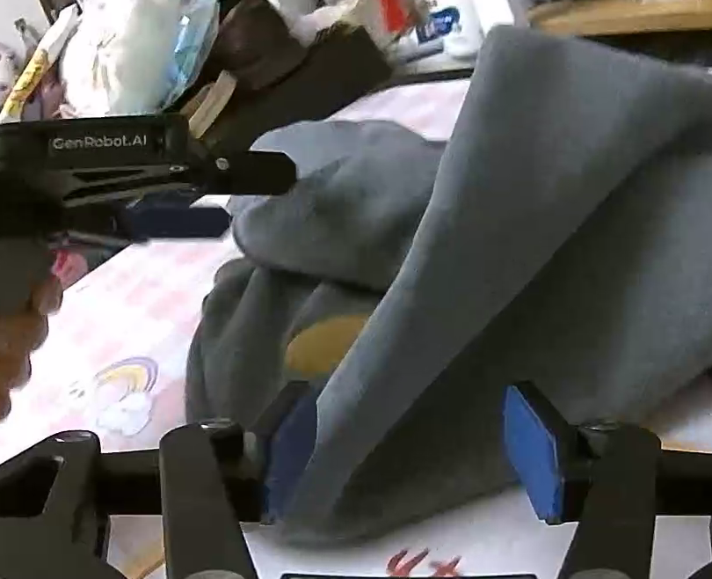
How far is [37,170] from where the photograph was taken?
0.20 meters

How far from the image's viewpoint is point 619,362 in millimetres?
178

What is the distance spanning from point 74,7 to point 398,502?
73.3 cm

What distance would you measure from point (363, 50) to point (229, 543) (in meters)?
0.68

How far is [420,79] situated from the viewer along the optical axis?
2.311ft

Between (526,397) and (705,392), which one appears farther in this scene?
(705,392)

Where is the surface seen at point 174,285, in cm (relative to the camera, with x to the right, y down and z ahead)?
(-12.2, -0.2, 43.2)

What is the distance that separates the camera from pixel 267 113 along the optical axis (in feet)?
2.06

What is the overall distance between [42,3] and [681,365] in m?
2.71

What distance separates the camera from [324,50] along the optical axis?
2.170 feet

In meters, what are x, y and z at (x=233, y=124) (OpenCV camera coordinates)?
(-0.121, -0.159, 0.620)

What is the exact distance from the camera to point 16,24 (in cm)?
217.1

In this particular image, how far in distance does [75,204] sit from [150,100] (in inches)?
17.62

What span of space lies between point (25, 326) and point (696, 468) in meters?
0.23

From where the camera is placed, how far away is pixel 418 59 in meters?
0.71

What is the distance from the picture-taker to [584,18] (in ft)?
1.57

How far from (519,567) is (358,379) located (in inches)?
2.62

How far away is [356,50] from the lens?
683 mm

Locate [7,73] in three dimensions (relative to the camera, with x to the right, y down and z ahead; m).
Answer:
(-1.322, -0.775, 2.120)
